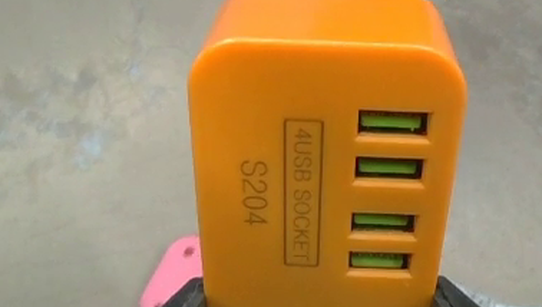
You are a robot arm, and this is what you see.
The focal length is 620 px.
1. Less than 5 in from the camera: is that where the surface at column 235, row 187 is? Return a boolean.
True
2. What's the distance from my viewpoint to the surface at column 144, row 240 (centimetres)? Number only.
39
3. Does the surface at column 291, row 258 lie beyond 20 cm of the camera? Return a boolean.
False
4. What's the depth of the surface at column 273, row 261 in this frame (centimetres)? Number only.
11
